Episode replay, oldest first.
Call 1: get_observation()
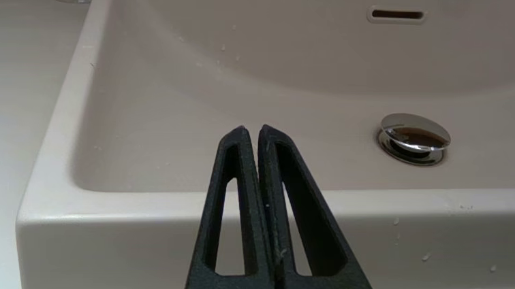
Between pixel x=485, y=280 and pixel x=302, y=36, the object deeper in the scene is pixel x=302, y=36.
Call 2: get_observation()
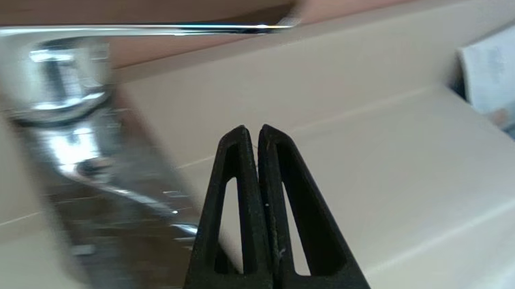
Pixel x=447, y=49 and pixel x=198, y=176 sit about 20.6 cm from each other.
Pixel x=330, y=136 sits 32.5 cm from the camera.
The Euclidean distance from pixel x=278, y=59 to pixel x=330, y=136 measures 7.4 cm.
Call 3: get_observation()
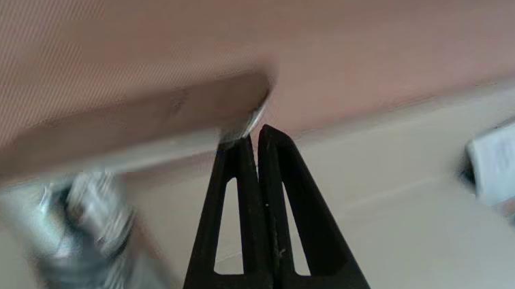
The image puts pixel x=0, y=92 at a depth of 19.7 cm.
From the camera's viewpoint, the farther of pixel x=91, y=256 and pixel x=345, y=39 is pixel x=345, y=39.
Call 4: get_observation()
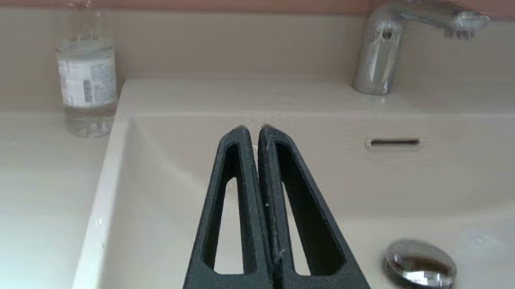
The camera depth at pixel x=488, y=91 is 61.1 cm.
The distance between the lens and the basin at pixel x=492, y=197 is 55.8 cm.
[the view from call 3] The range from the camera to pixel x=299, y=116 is 28.9 cm.
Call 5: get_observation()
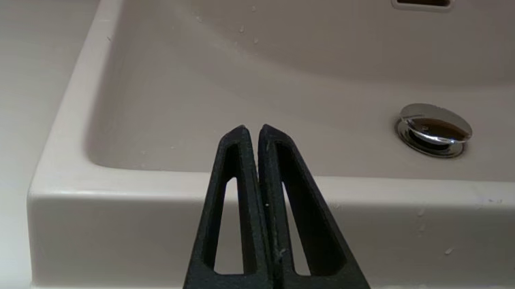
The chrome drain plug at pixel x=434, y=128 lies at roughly 45.0 cm from the camera.
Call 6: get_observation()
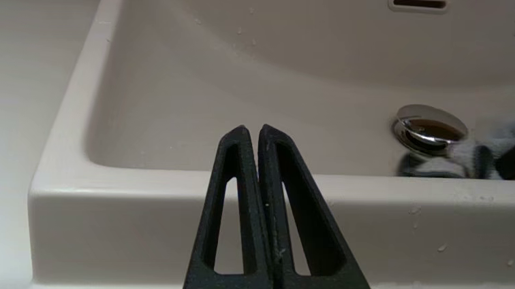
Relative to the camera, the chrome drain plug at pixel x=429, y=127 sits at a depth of 45.6 cm.
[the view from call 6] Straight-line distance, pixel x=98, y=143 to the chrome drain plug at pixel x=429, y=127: 35.1 cm.
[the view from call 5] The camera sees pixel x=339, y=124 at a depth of 45.6 cm.
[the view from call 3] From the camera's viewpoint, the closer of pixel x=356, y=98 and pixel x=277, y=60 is pixel x=277, y=60.
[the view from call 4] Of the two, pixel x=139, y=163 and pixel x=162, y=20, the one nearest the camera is pixel x=139, y=163.
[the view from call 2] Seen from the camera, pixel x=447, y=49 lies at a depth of 34.4 cm.
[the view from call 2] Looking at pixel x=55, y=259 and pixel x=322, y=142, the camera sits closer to pixel x=55, y=259.
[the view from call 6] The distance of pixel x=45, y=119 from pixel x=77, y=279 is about 13.9 cm.
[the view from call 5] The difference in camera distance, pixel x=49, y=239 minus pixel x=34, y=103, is -12.6 cm.
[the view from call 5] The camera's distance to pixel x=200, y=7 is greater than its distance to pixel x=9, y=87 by 15.2 cm.
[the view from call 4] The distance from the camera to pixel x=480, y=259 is 49.8 cm.
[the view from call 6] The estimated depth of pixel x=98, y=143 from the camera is 20.6 cm.
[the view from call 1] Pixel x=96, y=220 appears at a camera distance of 16.8 cm.
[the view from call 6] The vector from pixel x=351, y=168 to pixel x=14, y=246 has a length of 28.5 cm.
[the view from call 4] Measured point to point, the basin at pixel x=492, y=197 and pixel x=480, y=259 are 9.4 cm apart.
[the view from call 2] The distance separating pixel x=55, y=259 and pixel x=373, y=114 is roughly 24.3 cm.
